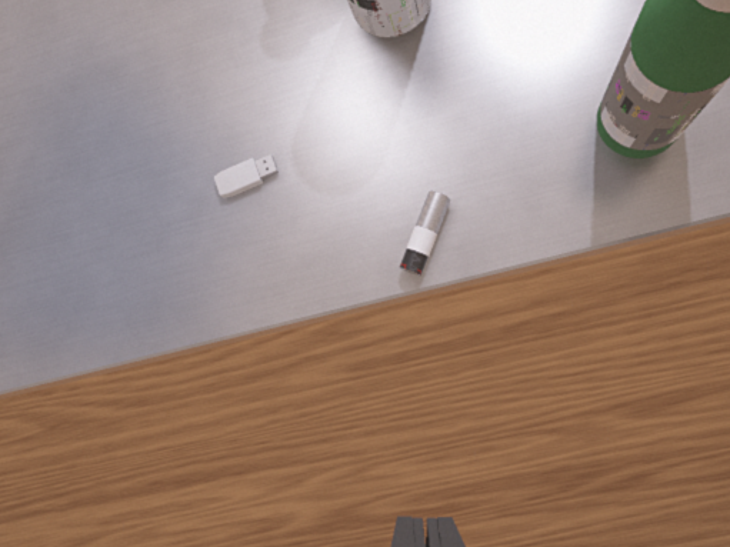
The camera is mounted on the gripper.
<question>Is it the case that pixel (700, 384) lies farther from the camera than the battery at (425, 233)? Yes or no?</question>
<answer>Yes</answer>
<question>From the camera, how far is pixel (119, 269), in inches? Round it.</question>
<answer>16 inches</answer>
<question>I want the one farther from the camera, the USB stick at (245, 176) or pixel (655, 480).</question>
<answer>Pixel (655, 480)</answer>
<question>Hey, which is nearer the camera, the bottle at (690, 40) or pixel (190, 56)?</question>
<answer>The bottle at (690, 40)</answer>
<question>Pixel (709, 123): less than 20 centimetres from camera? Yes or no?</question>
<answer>No</answer>
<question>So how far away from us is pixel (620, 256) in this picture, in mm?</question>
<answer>1215 millimetres</answer>
